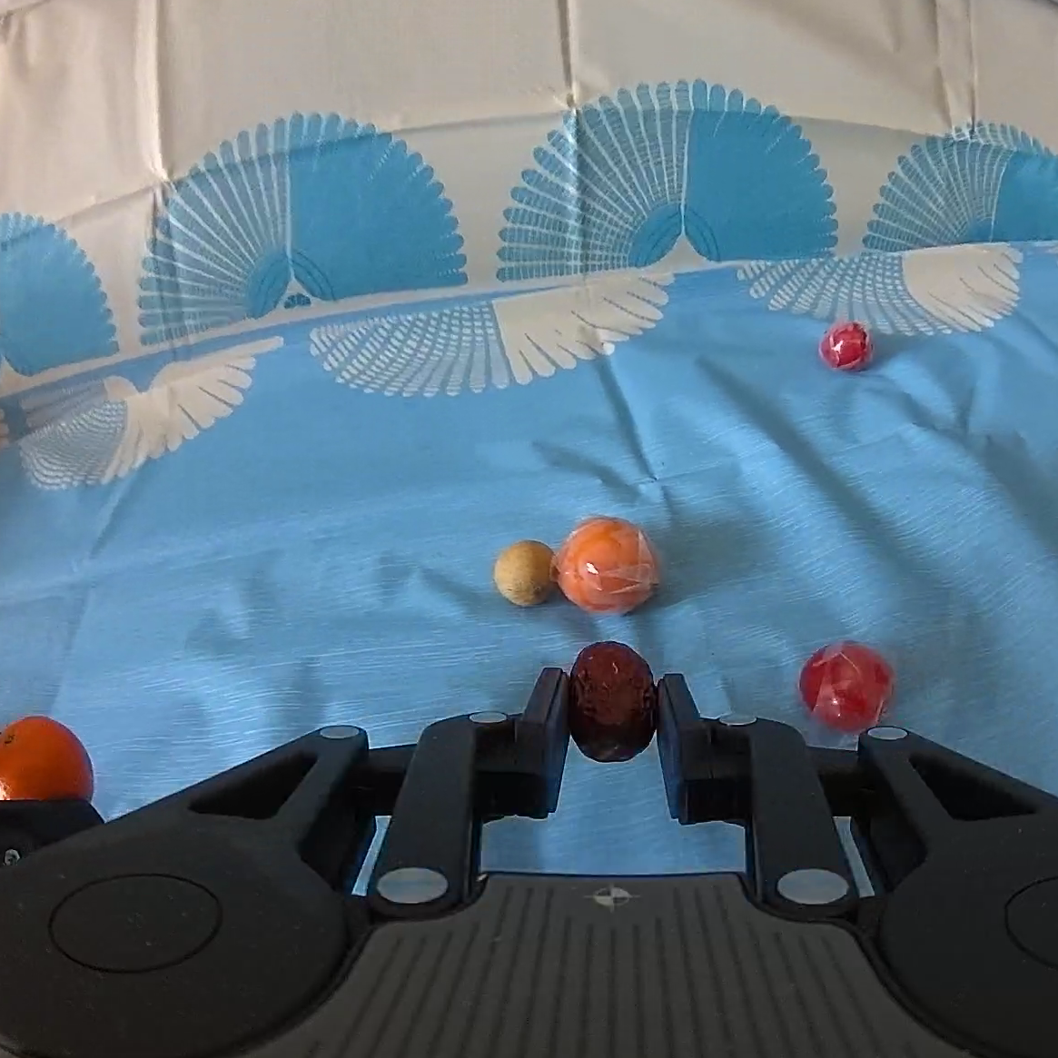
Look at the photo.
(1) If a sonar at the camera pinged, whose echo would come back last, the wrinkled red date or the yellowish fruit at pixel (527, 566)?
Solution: the yellowish fruit
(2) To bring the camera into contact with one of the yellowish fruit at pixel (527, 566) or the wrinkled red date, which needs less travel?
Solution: the wrinkled red date
